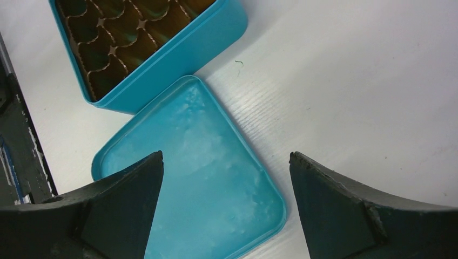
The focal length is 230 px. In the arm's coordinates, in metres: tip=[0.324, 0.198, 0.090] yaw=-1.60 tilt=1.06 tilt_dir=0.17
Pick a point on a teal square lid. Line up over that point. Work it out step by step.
Teal square lid: pixel (220, 214)
Where the gripper would land: (254, 158)
Gap right in the image: about -0.036 m
Gap up in the image: about -0.055 m
Image right, in the arm's axes = (cos(yaw), sin(yaw)) = (cos(-1.60), sin(-1.60)) = (-0.029, -1.000)
Image up, in the arm's axes = (-sin(yaw), cos(yaw)) = (1.000, -0.029)
Move = gap right * image right + gap up * image up = -0.036 * (-0.029, -1.000) + (-0.055) * (1.000, -0.029) = (-0.054, 0.038) m
Target = tip + move = (0.324, 0.198) + (-0.054, 0.038) = (0.270, 0.236) m
Length of the move = sqrt((-0.054)^2 + 0.038^2) = 0.066 m
Lined up already (within 0.02 m)? 0.066 >= 0.02, so no
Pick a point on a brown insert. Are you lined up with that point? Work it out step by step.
Brown insert: pixel (118, 29)
Where the gripper would land: (254, 158)
Gap right in the image: about -0.143 m
Gap up in the image: about 0.143 m
Image right, in the arm's axes = (cos(yaw), sin(yaw)) = (cos(-1.60), sin(-1.60)) = (-0.029, -1.000)
Image up, in the arm's axes = (-sin(yaw), cos(yaw)) = (1.000, -0.029)
Move = gap right * image right + gap up * image up = -0.143 * (-0.029, -1.000) + 0.143 * (1.000, -0.029) = (0.147, 0.139) m
Target = tip + move = (0.324, 0.198) + (0.147, 0.139) = (0.471, 0.337) m
Length of the move = sqrt(0.147^2 + 0.139^2) = 0.202 m
Lined up (within 0.02 m)? 0.202 >= 0.02, so no
